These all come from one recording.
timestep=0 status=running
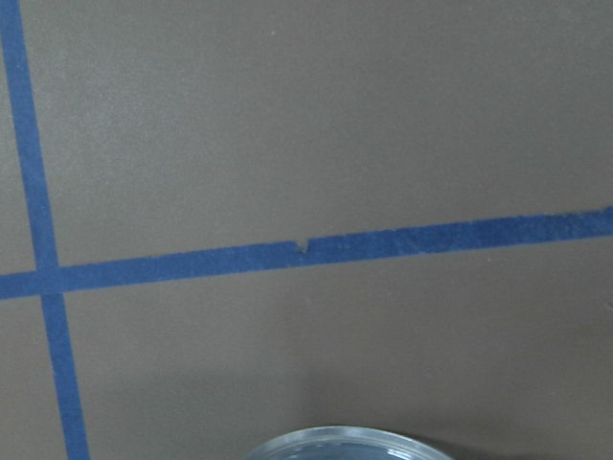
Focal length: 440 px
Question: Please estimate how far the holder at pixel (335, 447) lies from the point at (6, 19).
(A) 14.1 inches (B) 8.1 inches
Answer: (B)

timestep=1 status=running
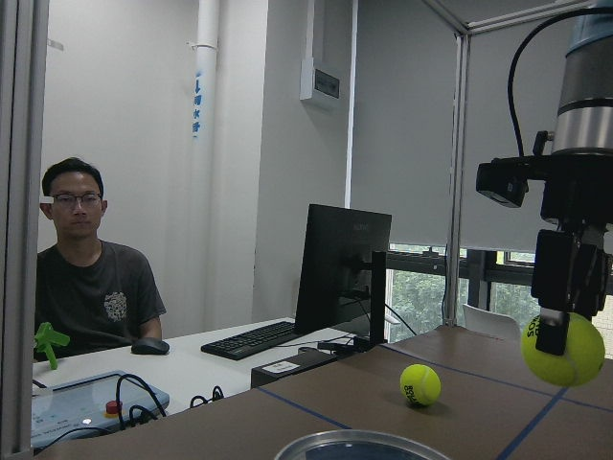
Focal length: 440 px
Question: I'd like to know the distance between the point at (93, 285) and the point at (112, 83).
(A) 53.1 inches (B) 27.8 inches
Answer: (A)

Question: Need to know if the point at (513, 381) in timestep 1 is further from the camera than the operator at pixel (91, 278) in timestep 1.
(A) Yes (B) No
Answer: (B)

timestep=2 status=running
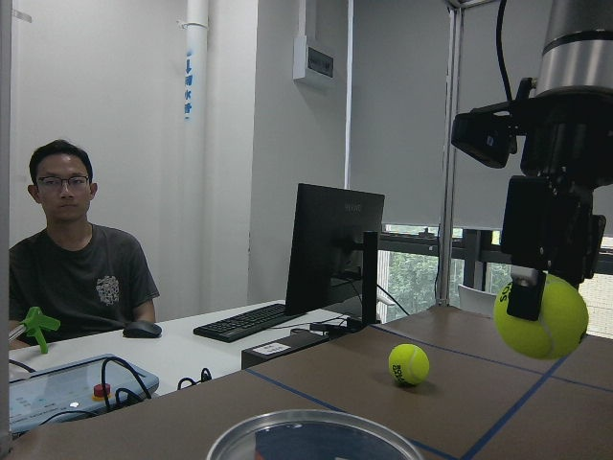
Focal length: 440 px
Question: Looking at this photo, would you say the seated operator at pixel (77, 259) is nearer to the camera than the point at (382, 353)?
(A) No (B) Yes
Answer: (A)

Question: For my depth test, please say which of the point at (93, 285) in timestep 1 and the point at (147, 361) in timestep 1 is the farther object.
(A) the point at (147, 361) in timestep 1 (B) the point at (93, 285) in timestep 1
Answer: (B)

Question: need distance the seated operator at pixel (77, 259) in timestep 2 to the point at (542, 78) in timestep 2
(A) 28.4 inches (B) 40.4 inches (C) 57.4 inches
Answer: (C)

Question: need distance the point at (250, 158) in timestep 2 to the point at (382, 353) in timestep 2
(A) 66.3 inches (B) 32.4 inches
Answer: (A)

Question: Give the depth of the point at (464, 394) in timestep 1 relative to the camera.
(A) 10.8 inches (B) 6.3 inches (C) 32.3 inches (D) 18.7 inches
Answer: (C)

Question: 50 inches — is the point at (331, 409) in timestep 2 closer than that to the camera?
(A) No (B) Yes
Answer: (B)

